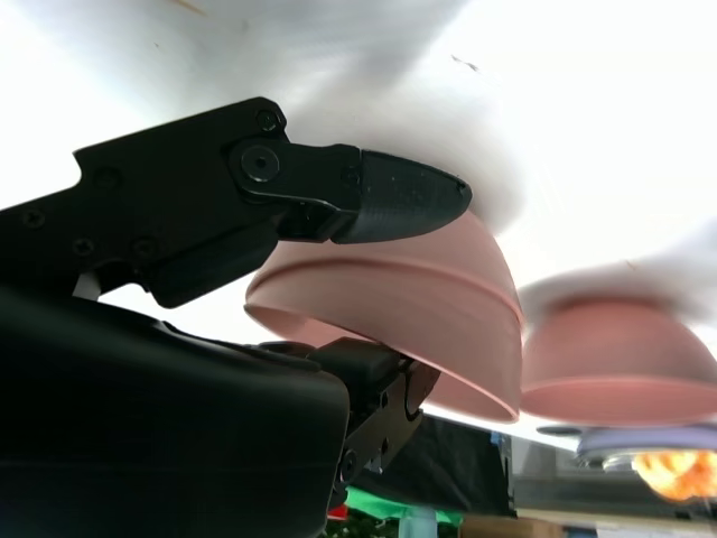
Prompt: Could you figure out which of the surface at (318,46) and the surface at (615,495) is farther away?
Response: The surface at (615,495)

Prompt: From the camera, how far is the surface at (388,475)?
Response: 0.842 m

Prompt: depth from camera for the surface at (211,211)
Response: 0.078 m

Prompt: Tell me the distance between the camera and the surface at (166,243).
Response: 0.073 m

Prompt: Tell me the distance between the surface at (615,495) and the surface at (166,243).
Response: 1.787 m

